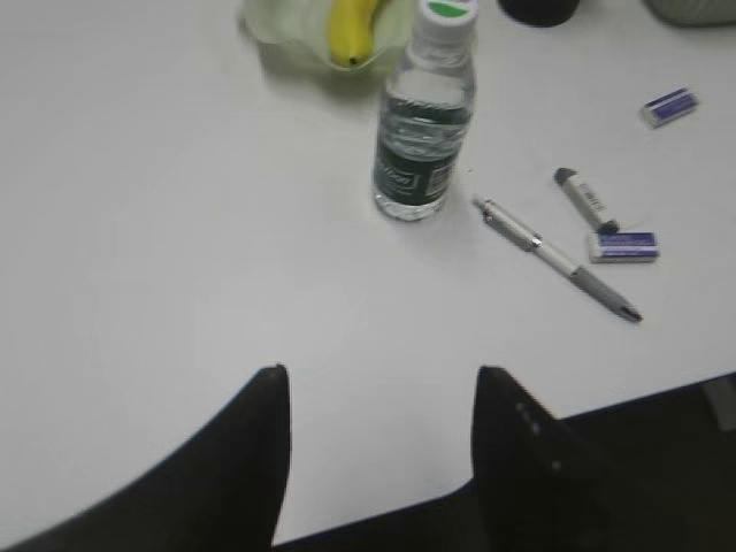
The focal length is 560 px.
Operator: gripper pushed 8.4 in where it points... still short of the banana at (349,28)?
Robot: Yes.
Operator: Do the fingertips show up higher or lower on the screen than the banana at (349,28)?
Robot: Lower.
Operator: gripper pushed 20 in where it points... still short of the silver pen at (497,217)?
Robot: No.
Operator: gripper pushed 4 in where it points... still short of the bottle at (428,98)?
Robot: Yes.
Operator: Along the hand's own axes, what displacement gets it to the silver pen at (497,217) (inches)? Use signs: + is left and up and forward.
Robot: -4, -2, 12
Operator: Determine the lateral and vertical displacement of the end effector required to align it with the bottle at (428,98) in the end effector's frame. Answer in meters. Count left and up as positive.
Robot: -0.03, 0.04
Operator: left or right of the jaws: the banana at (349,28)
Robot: left
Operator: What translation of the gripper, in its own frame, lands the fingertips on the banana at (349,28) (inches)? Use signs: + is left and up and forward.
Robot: 1, 3, 15
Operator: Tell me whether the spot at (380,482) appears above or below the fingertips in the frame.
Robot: Below.
